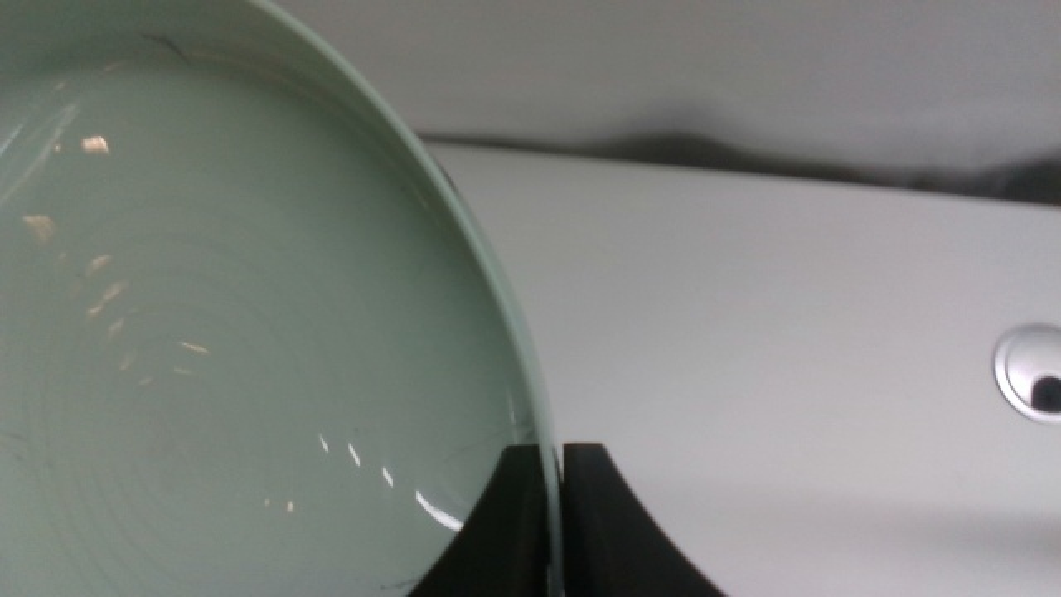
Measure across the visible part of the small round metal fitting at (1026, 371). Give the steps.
True span ≈ 5.4 cm
Opposite edges: (1026, 324), (1026, 417)
Apparent span = 417 - 324 = 93 px
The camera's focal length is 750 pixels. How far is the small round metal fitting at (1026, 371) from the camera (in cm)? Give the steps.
Depth = focal length * true span / apparent span = 750 * 5.4 / 93 = 43.5 cm
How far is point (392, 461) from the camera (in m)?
0.141
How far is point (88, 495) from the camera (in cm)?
15.0
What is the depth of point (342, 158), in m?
0.141
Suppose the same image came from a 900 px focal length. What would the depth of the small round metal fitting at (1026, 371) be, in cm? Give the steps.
Depth = focal length * true span / apparent span = 900 * 5.4 / 93 = 52.3 cm
